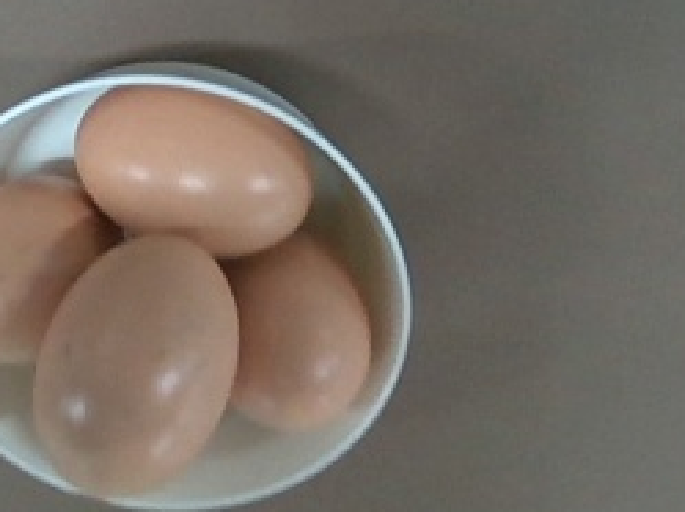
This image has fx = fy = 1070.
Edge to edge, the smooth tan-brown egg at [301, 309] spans 0.032 m.
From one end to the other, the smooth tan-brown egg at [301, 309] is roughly 0.048 m.
